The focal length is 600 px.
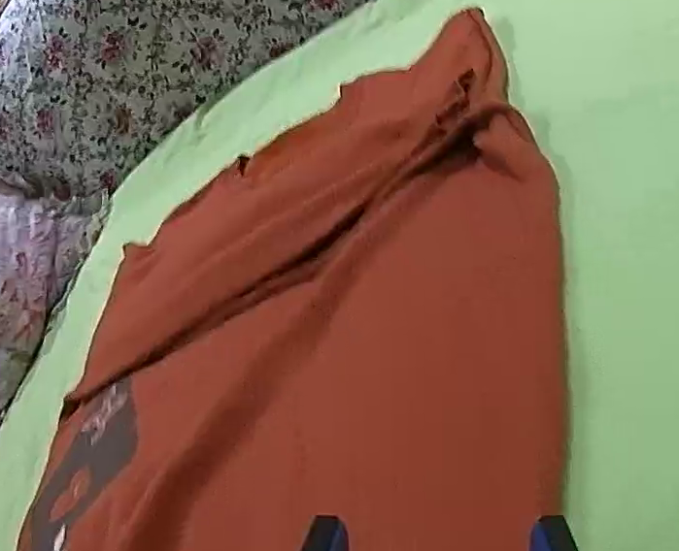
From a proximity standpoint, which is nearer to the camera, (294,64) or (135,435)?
(135,435)

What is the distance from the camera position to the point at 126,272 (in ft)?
1.895

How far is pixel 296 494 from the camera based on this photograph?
0.221 metres

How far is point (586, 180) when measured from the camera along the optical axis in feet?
0.727

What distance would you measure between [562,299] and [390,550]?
9.7cm

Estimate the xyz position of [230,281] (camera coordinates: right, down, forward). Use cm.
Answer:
(-7.3, 0.3, 40.3)

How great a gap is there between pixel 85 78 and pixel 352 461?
71.1 centimetres

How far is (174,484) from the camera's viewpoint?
0.914 ft

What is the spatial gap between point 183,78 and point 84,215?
0.259 metres

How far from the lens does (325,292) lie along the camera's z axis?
0.996 ft

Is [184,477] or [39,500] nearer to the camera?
[184,477]

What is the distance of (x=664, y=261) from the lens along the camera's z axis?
0.166 metres

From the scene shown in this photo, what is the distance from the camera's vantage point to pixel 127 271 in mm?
575

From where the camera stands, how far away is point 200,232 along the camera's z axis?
0.523 meters

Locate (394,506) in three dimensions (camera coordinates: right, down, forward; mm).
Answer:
(16, 73, 180)

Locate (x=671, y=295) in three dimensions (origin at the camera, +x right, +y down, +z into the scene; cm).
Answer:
(9.5, 0.3, 15.5)

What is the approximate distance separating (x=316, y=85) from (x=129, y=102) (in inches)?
11.90

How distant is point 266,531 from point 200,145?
574mm

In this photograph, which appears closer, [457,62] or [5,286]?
[457,62]

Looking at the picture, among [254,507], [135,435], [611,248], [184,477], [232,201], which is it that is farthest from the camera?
[232,201]

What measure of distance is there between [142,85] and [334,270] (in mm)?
559

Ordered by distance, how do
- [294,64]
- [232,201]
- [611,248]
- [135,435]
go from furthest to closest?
[294,64] → [232,201] → [135,435] → [611,248]

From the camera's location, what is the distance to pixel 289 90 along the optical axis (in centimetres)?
63.5
